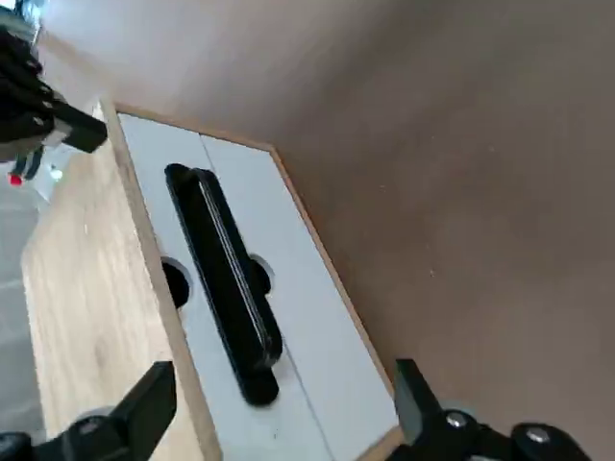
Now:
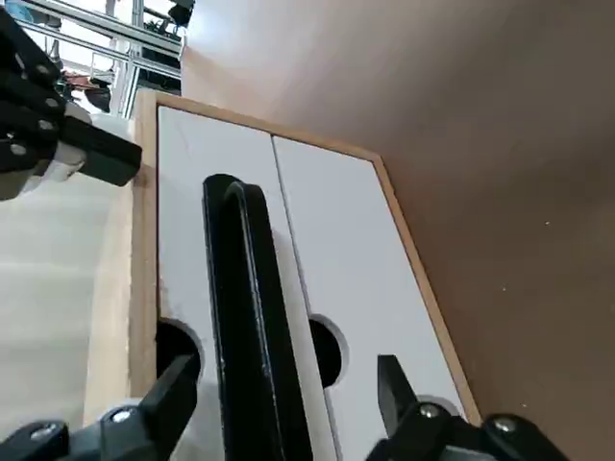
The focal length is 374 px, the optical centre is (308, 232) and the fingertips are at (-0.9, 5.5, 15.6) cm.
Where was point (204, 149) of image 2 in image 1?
[157, 145]
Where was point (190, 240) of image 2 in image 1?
[165, 209]
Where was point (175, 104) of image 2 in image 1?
[129, 111]
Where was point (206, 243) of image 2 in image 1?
[176, 211]
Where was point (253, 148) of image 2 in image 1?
[188, 143]
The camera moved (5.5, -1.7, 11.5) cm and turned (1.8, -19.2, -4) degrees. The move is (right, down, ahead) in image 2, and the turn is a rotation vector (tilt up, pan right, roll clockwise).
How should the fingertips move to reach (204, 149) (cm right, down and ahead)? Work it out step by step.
Same point in image 1: (157, 145)
Lens distortion: small
Corrected for the turn = (157, 145) rotated by (-1.8, 19.2, 4) degrees = (296, 158)
Shift in x = 296 - 204 = 92 px
Pixels from centre = 296 - 308 = -12 px
Depth = (focal length * move right - pixels from centre * move ahead) / shift = (374 * 5.5 - (-12) * 11.5) / 92 = (2057 - (-138)) / 92 = 2195 / 92 = 23.9 cm
Right of the camera = (x - centre x) * depth / focal length = (204 - 308) * 23.9 / 374 = -6.6 cm
Down from the camera = (y - centre y) * depth / focal length = (149 - 232) * 23.9 / 374 = -5.3 cm
From the fingertips = (right, down, depth) - fingertips = (-6.6, -5.3, 23.9) - (-0.9, 5.5, 15.6) = (-5.7, -10.8, 8.3) cm
Between the fingers? no
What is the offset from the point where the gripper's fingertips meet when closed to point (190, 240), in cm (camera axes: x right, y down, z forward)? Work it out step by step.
Same point in image 1: (165, 209)
Lens distortion: small
Corrected for the turn = (165, 209) rotated by (-1.8, 19.2, 4) degrees = (298, 217)
Shift in x = 298 - 190 = 108 px
Pixels from centre = 298 - 308 = -10 px
Depth = (focal length * move right - pixels from centre * move ahead) / shift = (374 * 5.5 - (-10) * 11.5) / 108 = (2057 - (-115)) / 108 = 2172 / 108 = 20.1 cm
Right of the camera = (x - centre x) * depth / focal length = (190 - 308) * 20.1 / 374 = -6.3 cm
Down from the camera = (y - centre y) * depth / focal length = (240 - 232) * 20.1 / 374 = 0.4 cm
From the fingertips = (right, down, depth) - fingertips = (-6.3, 0.4, 20.1) - (-0.9, 5.5, 15.6) = (-5.4, -5.1, 4.5) cm
Between the fingers? no
